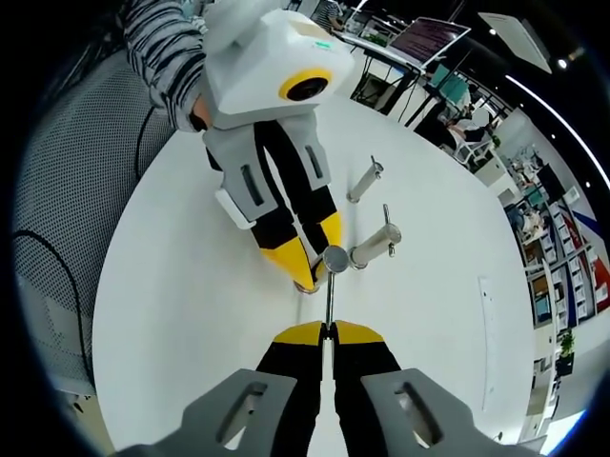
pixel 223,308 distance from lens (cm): 14.7
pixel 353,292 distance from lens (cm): 19.8
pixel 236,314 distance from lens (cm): 14.9
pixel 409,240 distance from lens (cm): 26.5
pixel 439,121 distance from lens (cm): 169.3
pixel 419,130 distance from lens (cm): 187.3
